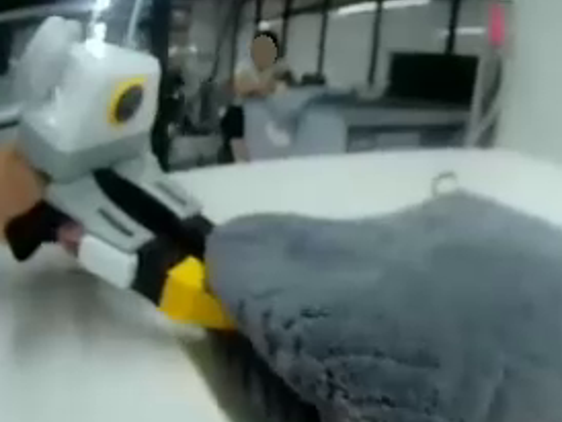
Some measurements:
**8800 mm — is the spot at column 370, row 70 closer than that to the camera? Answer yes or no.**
Yes.

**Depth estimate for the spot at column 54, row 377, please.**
Roughly 196 mm.

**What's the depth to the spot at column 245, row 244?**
Roughly 206 mm.

